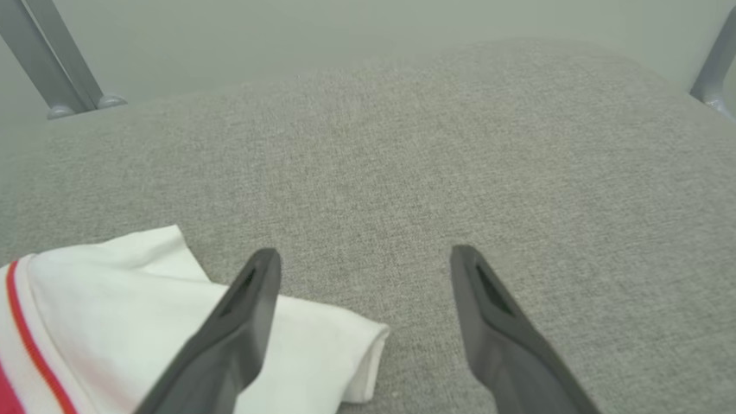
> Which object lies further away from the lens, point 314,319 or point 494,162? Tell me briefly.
Between point 314,319 and point 494,162, the greater distance from the camera belongs to point 494,162.
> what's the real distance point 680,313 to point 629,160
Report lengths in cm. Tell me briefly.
The straight-line distance between point 680,313 and point 629,160 is 8.7cm.
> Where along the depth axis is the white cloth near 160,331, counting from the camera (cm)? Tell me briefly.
The distance from the camera to the white cloth near 160,331 is 13.1cm.
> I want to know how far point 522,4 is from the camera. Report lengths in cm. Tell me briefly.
From where the picture was taken, point 522,4 is about 59.1cm away.
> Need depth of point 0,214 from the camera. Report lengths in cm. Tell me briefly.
From where the picture was taken, point 0,214 is about 20.2cm away.
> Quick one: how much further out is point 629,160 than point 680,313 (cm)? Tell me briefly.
The additional distance from the camera to point 629,160, beyond point 680,313, is 6.2cm.
